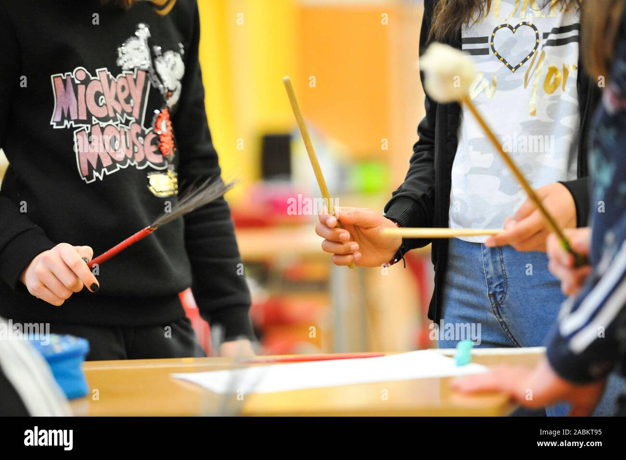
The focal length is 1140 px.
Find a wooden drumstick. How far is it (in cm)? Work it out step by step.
Location: (310, 150)
Endpoints: (286, 76), (352, 268)
Size in the image = √((352 − 286)² + (268 − 76)²) = 203 px
True size ≈ 26.2 cm
Depth = focal length × true size ÷ size in the image = 1140 × 26.2 ÷ 203 = 147.1 cm
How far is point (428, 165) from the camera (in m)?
1.740
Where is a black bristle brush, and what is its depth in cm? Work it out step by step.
Location: (176, 212)
Endpoints: (89, 266), (233, 182)
Size in the image = √((233 − 89)² + (266 − 182)²) = 167 px
True size ≈ 22.7 cm
Depth = focal length × true size ÷ size in the image = 1140 × 22.7 ÷ 167 = 155.0 cm
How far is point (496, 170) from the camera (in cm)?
158.5
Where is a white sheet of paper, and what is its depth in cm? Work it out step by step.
Location: (329, 372)
Endpoints: (171, 374), (484, 367)
Size in the image = √((484 − 171)² + (374 − 367)²) = 313 px
True size ≈ 36.4 cm
Depth = focal length × true size ÷ size in the image = 1140 × 36.4 ÷ 313 = 132.6 cm
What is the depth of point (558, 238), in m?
1.187
